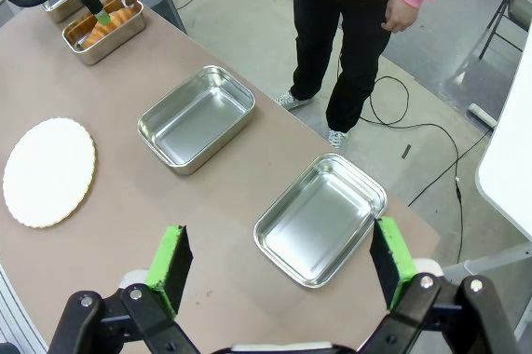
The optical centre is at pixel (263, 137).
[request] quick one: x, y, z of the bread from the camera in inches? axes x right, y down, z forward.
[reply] -13.1, -11.1, 27.8
